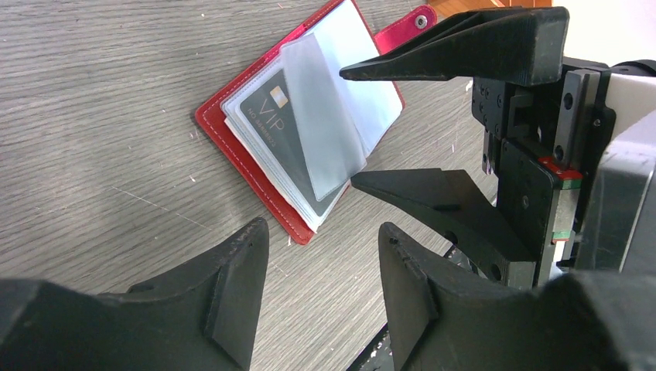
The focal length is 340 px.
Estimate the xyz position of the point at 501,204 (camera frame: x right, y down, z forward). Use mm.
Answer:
(91, 9, 173)

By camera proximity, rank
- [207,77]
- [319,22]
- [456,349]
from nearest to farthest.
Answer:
[456,349]
[207,77]
[319,22]

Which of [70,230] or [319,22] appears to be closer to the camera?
[70,230]

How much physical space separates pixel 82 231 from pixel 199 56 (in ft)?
0.33

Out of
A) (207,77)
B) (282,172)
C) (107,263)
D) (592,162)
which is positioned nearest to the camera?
(592,162)

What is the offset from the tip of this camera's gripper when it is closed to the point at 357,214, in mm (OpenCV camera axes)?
(25, 3, 107)

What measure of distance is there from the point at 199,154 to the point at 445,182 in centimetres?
14.4

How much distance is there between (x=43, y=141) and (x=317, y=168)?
13.4 cm

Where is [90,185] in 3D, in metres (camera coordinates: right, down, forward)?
(-0.100, -0.001, 0.139)

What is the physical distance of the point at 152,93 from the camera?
0.16 meters

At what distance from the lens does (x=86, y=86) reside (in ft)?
0.45

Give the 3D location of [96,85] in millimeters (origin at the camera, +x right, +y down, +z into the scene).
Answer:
(-98, -44, 141)

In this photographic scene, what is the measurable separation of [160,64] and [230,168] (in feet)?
0.20

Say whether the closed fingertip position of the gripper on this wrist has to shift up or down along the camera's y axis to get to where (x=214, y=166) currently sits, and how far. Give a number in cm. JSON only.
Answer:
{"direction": "up", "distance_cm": 2.9}

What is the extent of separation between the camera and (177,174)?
16.4 centimetres

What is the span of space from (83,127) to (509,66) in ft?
0.55

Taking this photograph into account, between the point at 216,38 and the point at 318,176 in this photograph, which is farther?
the point at 318,176

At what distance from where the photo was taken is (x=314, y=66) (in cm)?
21.1

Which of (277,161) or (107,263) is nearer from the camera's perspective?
(107,263)

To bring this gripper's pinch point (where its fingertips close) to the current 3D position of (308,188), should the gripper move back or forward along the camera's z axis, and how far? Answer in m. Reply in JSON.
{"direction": "forward", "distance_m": 0.059}

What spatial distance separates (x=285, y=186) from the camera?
19.8cm

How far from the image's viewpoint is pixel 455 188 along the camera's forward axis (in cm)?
19.9

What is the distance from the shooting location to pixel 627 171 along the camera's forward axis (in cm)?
7.6

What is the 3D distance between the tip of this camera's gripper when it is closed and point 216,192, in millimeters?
65

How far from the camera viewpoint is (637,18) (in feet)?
1.65

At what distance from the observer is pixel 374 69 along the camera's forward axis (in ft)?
0.58

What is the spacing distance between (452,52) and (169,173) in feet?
0.46
